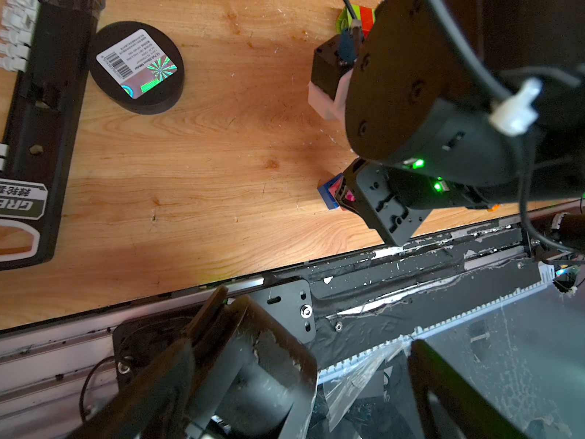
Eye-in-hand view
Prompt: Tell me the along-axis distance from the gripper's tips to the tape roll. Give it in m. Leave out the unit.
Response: 0.211

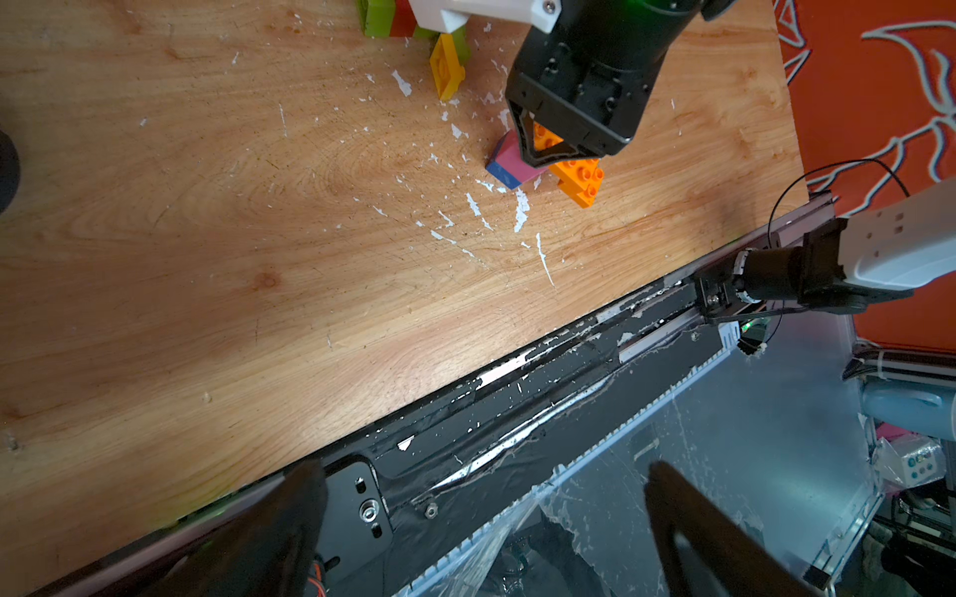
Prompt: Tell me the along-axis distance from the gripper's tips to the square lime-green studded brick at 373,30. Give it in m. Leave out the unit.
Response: 0.246

